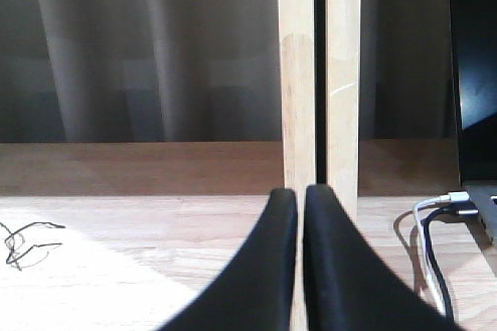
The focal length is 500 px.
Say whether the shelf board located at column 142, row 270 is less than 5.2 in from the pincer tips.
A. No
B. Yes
A
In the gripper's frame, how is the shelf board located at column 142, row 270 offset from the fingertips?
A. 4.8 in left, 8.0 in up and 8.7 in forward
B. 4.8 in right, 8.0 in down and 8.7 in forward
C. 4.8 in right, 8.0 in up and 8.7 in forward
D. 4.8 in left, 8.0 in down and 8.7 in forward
D
